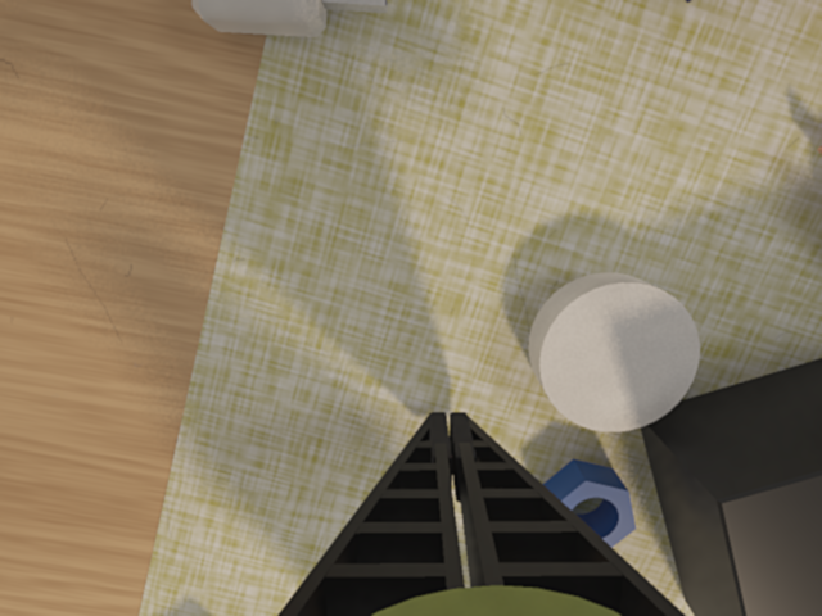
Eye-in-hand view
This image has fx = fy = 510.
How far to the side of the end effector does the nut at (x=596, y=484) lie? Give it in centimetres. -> 4.8 centimetres to the right
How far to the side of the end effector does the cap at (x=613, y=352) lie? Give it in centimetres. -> 4.8 centimetres to the right
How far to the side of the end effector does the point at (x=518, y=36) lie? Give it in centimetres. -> 1.8 centimetres to the right
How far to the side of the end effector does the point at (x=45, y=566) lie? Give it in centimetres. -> 14.8 centimetres to the left
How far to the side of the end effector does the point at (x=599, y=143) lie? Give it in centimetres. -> 4.4 centimetres to the right
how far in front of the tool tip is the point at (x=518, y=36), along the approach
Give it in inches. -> Around 0.3 inches
